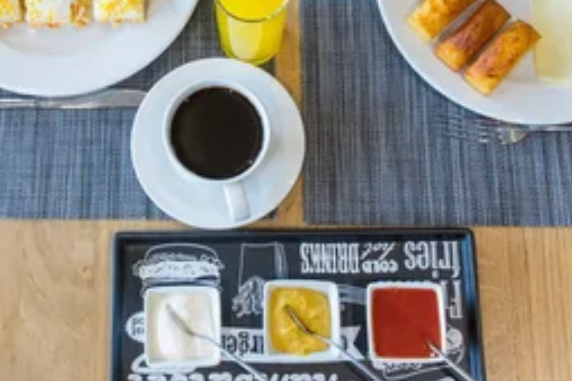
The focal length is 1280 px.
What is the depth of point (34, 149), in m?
1.115
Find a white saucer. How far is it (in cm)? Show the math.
Location: (255, 185)
Edge pixels: (136, 167), (302, 125)
Size in pixels = √((302 − 136)² + (167 − 125)²) = 171 px
Real size ≈ 14.6 cm
Depth = focal length × real size ÷ size in pixels = 1280 × 14.6 ÷ 171 = 109.3 cm
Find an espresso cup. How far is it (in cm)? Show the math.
Location: (190, 156)
Edge pixels: (194, 84), (239, 219)
Size in pixels = √((239 − 194)² + (219 − 84)²) = 142 px
Real size ≈ 11.5 cm
Depth = focal length × real size ÷ size in pixels = 1280 × 11.5 ÷ 142 = 103.7 cm
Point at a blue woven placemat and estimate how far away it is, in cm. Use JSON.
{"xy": [406, 116], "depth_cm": 111.7}
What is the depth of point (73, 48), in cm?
112.9
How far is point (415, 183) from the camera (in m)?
1.099
